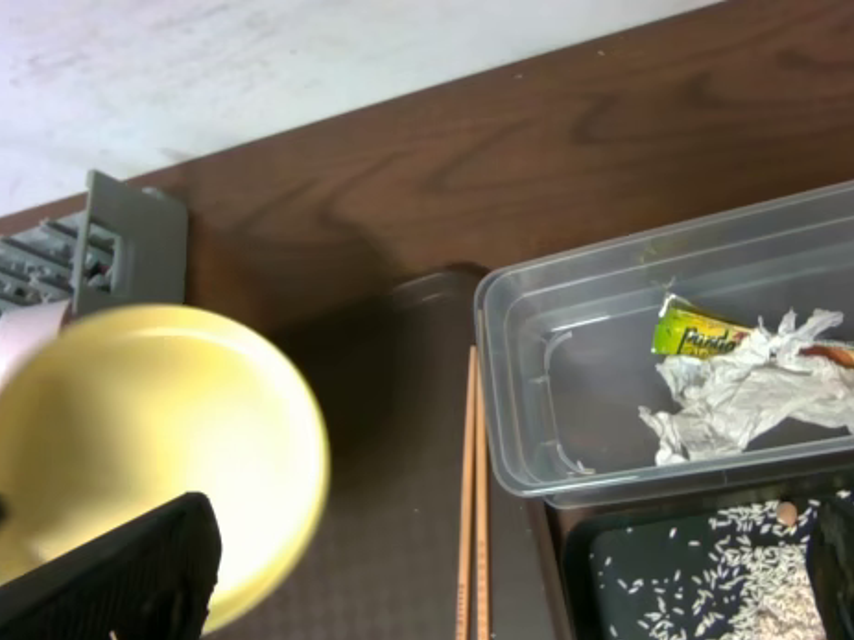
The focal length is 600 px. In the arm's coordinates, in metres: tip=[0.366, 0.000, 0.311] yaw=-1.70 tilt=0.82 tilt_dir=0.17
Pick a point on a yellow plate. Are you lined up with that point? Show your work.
Yellow plate: pixel (161, 406)
Where the gripper would land, going straight down: (658, 546)
Error right in the image ≈ -0.270 m
Error up in the image ≈ 0.077 m
Image right, in the arm's axes = (cos(yaw), sin(yaw)) = (cos(-1.70), sin(-1.70)) = (-0.129, -0.992)
Image up, in the arm's axes = (-sin(yaw), cos(yaw)) = (0.992, -0.129)
Move = error right × image right + error up × image up = -0.270 × (-0.129, -0.992) + 0.077 × (0.992, -0.129) = (0.111, 0.258) m
Goal = tip + move = (0.366, 0.000) + (0.111, 0.258) = (0.477, 0.258) m
Length of the move = √(0.111² + 0.258²) = 0.281 m
Lined up (within 0.02 m)? 0.281 ≥ 0.02, so no
